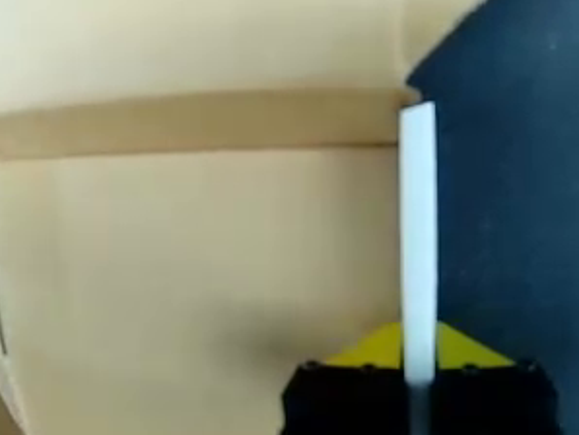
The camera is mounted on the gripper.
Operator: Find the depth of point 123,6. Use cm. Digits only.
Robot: 13.0
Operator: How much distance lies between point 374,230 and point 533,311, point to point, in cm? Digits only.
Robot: 5.3
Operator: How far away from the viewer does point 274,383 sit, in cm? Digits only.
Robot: 11.8
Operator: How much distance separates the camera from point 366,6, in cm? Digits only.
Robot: 10.8
